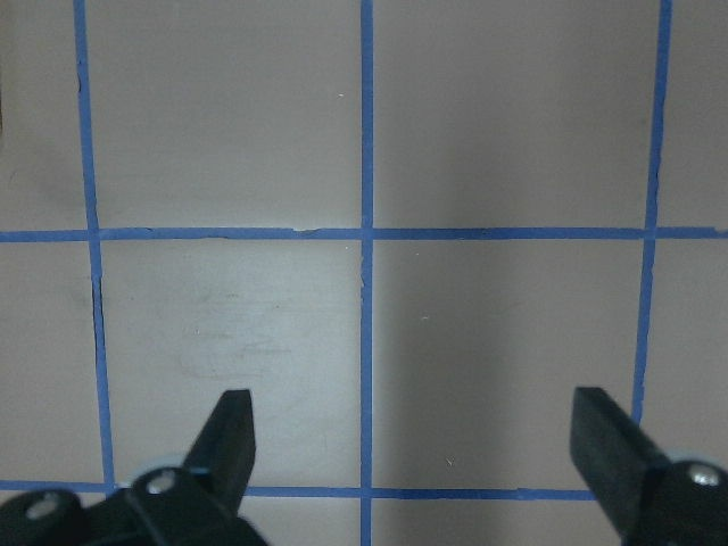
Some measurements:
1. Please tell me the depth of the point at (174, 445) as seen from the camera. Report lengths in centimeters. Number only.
48.3
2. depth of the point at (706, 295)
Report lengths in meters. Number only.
0.452
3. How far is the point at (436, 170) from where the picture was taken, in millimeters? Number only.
444
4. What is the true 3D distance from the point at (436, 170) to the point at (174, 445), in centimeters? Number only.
33.9
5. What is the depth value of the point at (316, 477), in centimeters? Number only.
48.3
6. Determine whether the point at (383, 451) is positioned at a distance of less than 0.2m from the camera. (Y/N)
N
